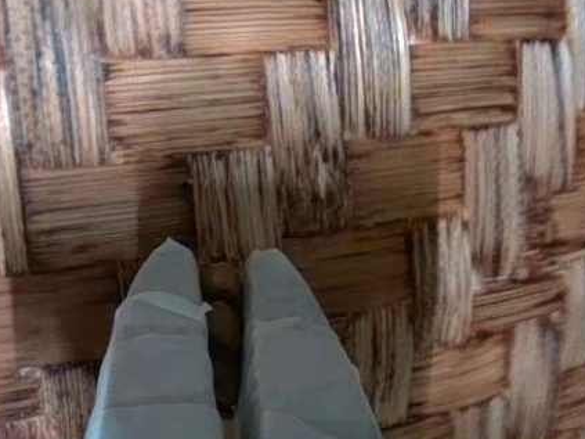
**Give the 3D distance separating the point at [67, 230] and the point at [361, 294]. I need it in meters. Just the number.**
0.054

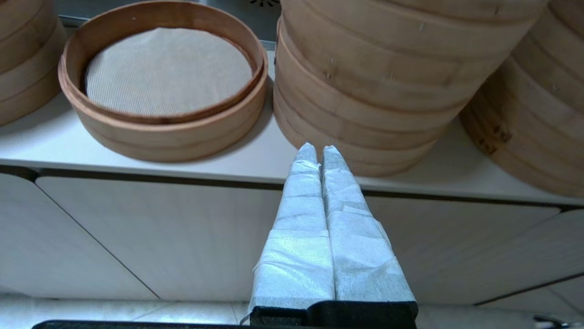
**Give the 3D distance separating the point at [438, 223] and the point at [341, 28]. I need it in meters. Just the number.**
0.392

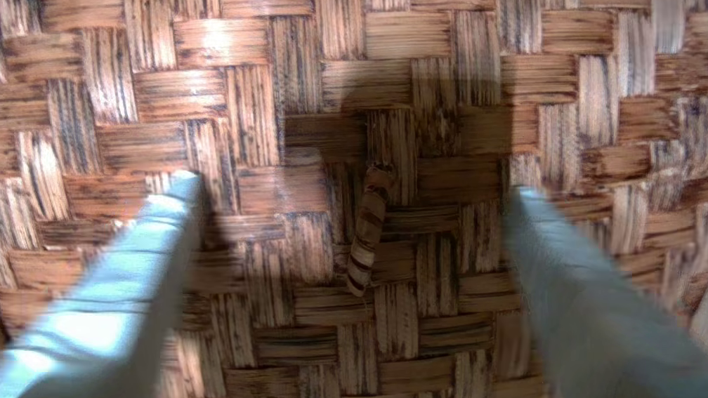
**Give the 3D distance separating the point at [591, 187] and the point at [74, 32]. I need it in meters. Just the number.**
0.156

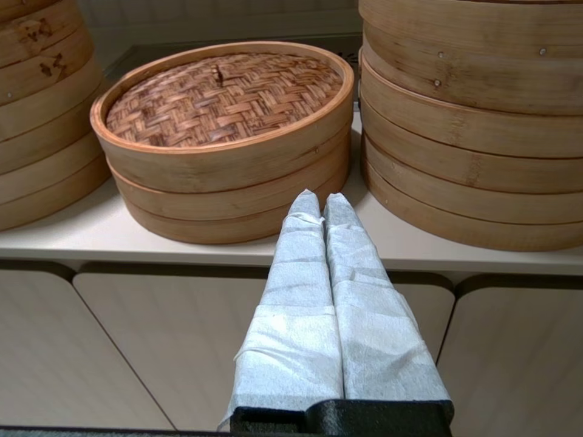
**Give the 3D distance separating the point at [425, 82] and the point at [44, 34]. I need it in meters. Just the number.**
0.371

